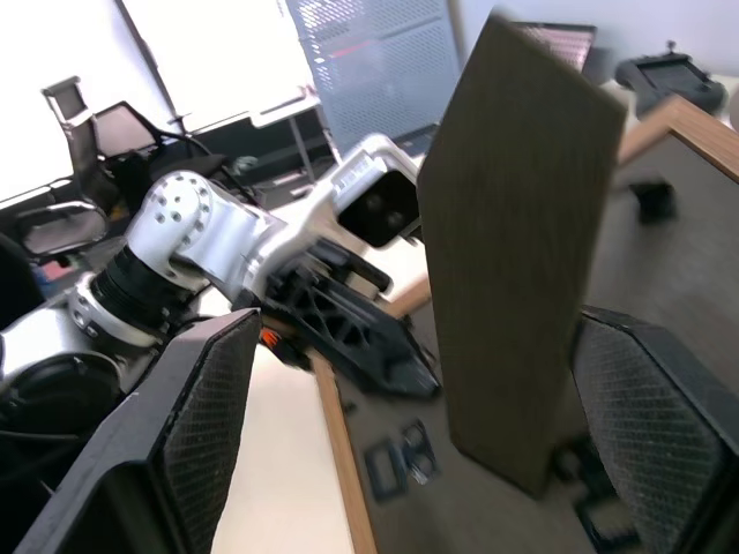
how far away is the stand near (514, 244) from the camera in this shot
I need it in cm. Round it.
Estimated at 10 centimeters.
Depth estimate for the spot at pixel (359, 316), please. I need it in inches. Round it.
Around 7 inches.
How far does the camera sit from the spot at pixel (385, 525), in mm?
The depth is 160 millimeters.
